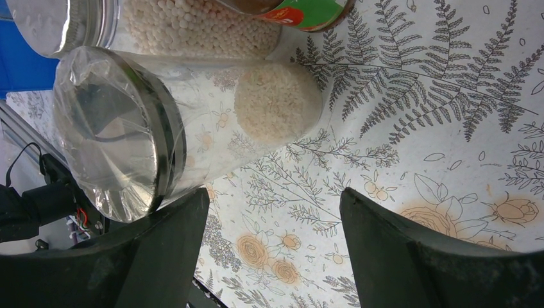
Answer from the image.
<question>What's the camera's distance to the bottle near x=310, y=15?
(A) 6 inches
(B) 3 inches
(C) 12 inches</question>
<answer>(A)</answer>
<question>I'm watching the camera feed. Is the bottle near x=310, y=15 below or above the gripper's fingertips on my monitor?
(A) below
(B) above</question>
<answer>(B)</answer>
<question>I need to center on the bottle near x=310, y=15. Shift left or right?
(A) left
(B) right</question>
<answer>(B)</answer>
